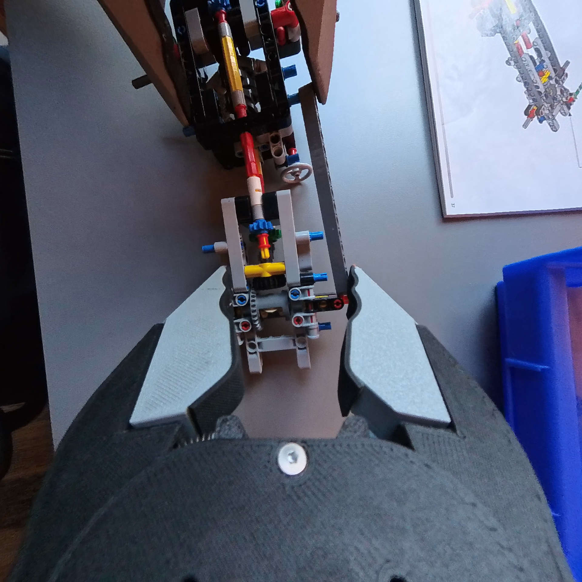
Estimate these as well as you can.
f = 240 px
From where the picture was taken, the point at (327, 430) is about 17.6 centimetres away.
In this image, the depth of the point at (496, 97) is roughly 20.0 centimetres.
The depth at the point at (99, 50) is 19.1 centimetres.
The distance from the camera to the point at (341, 312) is 18.4 centimetres.
In camera coordinates, the point at (560, 213) has a depth of 19.8 centimetres.
Of the two, the point at (544, 291) and the point at (438, 345), the one nearest the camera is the point at (438, 345).
